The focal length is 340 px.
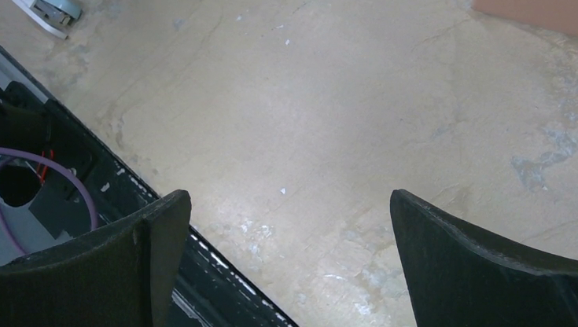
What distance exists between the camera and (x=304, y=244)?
34.8 cm

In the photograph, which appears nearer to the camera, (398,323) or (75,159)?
(398,323)

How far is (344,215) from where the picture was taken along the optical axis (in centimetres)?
34.0

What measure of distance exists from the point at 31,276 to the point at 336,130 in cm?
31.1

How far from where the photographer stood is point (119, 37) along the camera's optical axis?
45.3cm

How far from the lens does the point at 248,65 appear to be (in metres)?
0.39

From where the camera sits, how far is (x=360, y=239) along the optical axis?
332 mm

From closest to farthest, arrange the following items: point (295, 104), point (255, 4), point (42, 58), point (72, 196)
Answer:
point (295, 104), point (255, 4), point (72, 196), point (42, 58)

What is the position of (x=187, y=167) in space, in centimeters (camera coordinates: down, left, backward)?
(0.4, 11.8, -39.9)

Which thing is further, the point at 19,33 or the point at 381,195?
the point at 19,33

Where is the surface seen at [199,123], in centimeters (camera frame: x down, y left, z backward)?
(-4.7, 10.5, -40.1)

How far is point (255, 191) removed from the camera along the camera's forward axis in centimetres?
37.0

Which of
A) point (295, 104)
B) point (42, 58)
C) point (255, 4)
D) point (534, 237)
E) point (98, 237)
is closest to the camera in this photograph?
point (98, 237)

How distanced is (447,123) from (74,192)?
17.48 inches

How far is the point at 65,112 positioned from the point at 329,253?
1.310 ft

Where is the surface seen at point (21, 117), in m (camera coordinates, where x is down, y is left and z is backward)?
(-0.055, 0.321, -0.410)

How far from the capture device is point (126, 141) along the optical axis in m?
0.43

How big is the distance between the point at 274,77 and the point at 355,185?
149 mm

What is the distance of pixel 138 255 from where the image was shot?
0.10 meters

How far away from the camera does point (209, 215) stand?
0.38 m

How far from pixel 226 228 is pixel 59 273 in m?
0.31

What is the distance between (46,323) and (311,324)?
30.9cm

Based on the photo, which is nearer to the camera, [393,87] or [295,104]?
[393,87]
